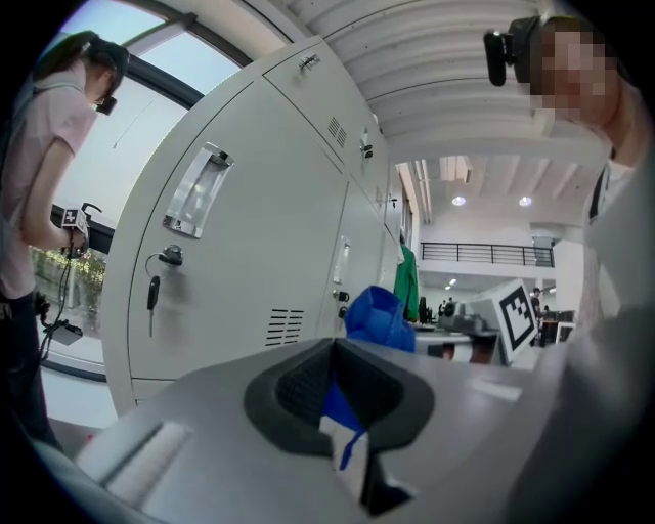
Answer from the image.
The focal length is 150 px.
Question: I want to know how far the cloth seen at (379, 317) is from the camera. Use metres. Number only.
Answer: 0.126

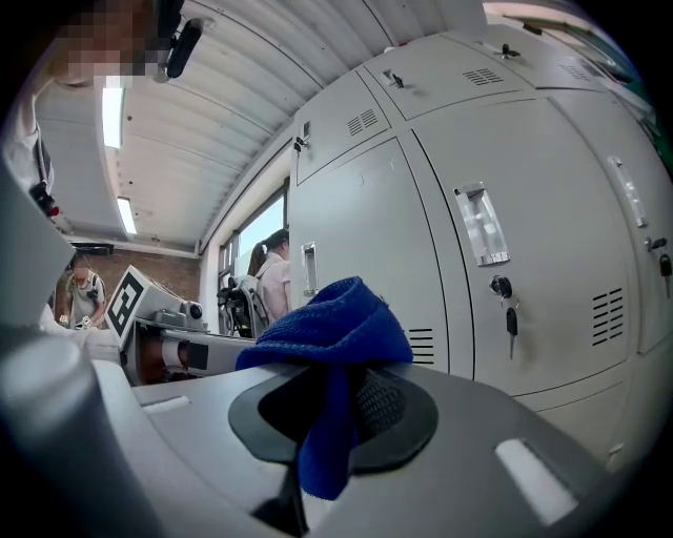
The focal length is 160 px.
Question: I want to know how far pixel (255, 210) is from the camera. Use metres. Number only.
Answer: 2.284

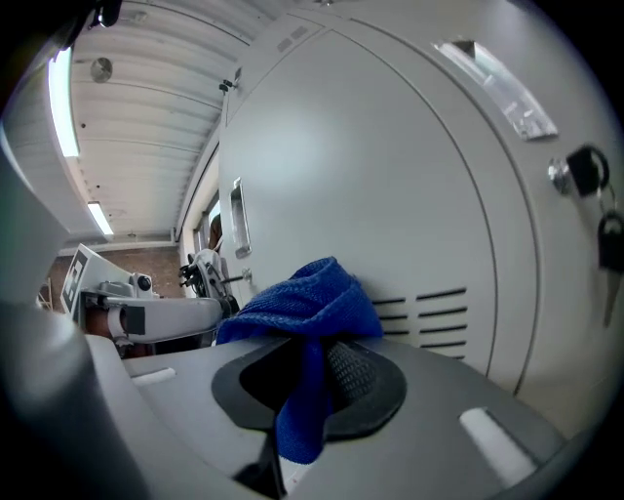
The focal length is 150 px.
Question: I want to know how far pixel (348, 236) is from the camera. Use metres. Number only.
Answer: 0.098

